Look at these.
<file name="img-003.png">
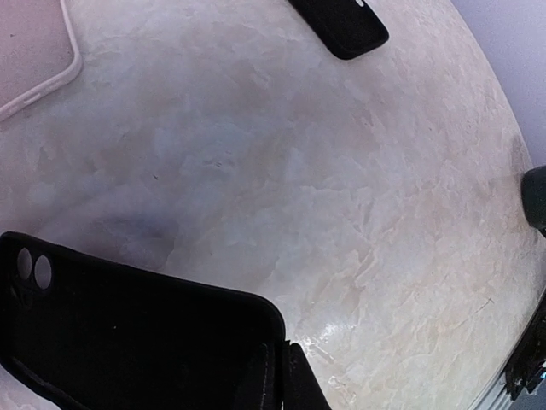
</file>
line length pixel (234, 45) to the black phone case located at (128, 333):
18.6 cm
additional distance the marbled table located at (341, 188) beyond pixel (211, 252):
3.7 cm
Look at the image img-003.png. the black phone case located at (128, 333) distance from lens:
10.3 cm
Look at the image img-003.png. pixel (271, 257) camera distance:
17.4 cm
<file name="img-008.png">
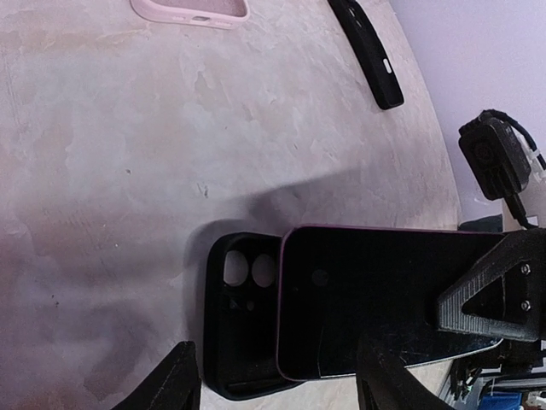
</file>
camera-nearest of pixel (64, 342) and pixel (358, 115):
pixel (64, 342)
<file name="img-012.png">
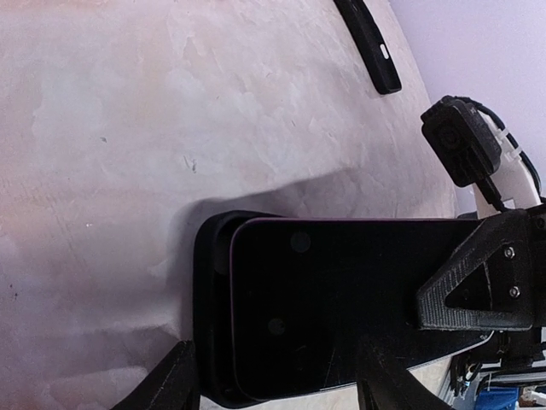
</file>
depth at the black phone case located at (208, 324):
9.7 cm
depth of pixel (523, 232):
12.2 cm
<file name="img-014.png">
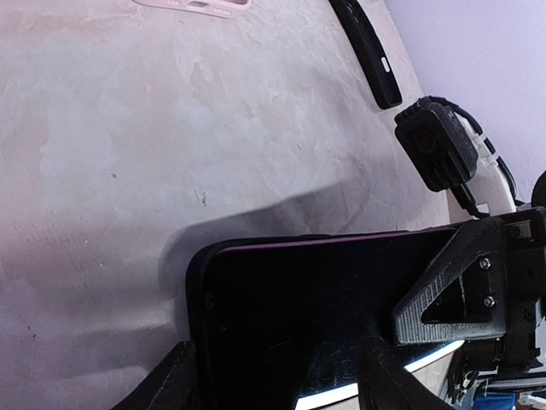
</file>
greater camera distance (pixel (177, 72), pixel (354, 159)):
pixel (354, 159)
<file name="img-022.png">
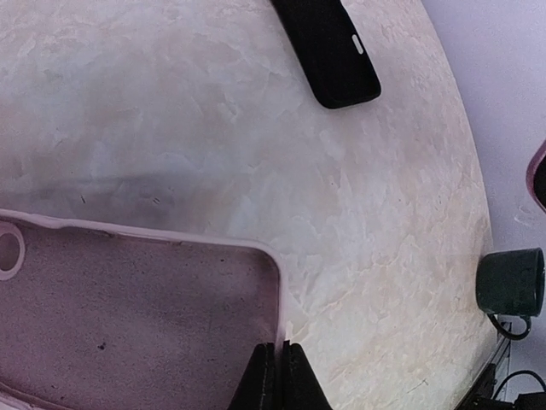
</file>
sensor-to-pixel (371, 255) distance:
21.7 cm
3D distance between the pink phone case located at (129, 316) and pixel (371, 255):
17.4 cm
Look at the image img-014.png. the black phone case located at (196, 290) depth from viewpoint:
9.7 cm
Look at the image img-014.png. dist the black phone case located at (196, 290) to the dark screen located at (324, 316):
4.9 cm
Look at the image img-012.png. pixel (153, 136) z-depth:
10.4 cm
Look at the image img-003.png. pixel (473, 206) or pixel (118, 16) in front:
pixel (118, 16)
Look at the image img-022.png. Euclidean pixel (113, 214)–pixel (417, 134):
28.0 cm
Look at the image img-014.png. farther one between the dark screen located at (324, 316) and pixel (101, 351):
the dark screen located at (324, 316)
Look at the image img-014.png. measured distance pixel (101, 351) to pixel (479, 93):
70.8 cm
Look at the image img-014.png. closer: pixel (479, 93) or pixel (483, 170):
pixel (483, 170)
